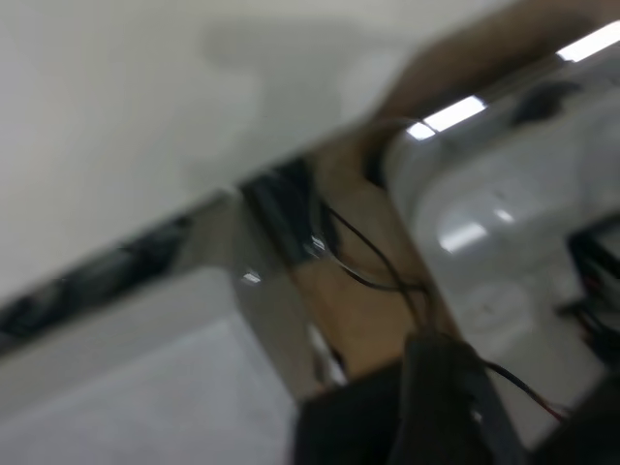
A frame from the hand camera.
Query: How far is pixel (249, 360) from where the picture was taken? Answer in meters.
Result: 0.469 meters
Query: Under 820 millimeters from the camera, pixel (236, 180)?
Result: yes
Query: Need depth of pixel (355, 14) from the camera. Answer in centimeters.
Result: 37.5 centimeters
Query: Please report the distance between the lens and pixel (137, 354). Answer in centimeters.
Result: 45.9 centimeters
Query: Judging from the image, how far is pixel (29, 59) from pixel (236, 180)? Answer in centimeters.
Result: 14.8 centimeters
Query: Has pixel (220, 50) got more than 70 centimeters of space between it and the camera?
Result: no
